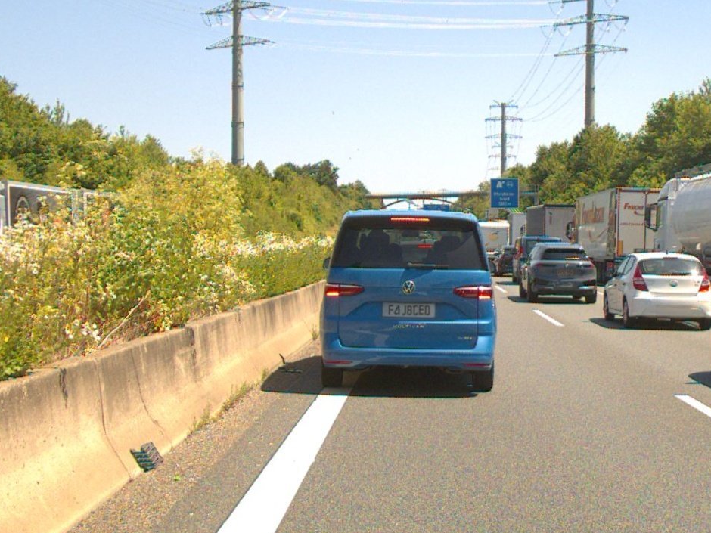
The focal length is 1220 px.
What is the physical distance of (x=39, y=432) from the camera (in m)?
6.55

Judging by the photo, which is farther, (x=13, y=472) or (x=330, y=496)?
(x=330, y=496)

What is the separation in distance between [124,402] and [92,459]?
1.01 metres

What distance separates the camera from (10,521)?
590 cm

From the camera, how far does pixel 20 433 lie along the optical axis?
6284mm

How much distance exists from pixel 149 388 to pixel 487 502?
2.80m

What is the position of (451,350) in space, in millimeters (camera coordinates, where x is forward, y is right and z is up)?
(12517, 987, -825)

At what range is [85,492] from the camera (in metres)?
6.92

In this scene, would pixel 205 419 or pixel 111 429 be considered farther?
pixel 205 419

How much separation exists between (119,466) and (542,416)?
4697 millimetres

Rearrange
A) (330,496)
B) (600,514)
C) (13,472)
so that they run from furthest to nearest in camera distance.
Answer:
(330,496), (600,514), (13,472)

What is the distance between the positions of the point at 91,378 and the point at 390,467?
84.5 inches

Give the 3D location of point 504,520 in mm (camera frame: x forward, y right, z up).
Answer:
(7033, 857, -1399)

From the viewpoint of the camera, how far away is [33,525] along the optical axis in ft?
20.0

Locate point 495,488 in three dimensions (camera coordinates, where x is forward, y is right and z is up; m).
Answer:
(7.87, 0.90, -1.37)

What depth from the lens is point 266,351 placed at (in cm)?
1500

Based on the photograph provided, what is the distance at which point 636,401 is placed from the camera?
1241 centimetres

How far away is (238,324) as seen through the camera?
13180 millimetres

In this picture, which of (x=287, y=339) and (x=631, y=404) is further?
(x=287, y=339)

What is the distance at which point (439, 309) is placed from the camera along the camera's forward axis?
1241 centimetres

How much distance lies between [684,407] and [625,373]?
3.44 metres

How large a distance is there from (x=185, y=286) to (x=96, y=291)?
2.55 metres

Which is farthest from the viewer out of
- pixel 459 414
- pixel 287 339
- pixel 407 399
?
pixel 287 339
